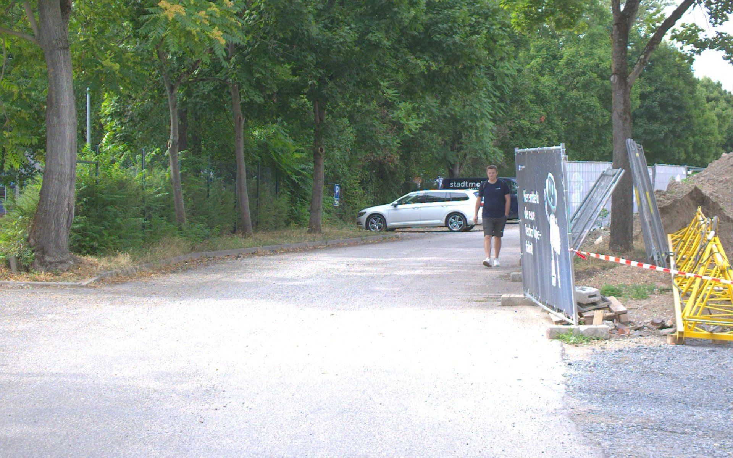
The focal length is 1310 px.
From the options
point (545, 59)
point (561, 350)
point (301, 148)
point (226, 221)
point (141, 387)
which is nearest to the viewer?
point (141, 387)

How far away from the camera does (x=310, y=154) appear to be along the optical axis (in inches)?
1606

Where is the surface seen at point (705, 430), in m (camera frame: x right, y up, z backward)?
(2.25, -1.35, -8.63)

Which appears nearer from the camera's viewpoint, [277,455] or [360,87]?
[277,455]

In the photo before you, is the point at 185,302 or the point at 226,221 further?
the point at 226,221

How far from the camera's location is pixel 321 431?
848 centimetres

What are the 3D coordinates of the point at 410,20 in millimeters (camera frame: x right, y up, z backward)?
(1126, 4919, -31727)

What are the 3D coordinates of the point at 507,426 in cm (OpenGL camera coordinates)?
(95, -132, -864)

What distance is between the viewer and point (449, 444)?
810 centimetres

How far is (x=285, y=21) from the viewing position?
30.0 meters

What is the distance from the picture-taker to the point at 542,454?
7.75 meters

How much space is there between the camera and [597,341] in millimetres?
13156

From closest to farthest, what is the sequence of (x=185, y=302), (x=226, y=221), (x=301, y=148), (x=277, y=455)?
1. (x=277, y=455)
2. (x=185, y=302)
3. (x=226, y=221)
4. (x=301, y=148)

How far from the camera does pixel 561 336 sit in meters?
13.3

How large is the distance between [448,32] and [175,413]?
25.2 m

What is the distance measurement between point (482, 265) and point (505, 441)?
15358mm

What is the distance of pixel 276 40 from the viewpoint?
30589mm

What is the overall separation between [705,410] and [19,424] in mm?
4779

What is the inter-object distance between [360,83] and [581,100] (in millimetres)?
38671

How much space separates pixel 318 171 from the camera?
42008mm

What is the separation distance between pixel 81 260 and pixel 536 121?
159ft

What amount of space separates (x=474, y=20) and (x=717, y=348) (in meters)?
21.5

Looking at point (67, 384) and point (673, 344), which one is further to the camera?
point (673, 344)
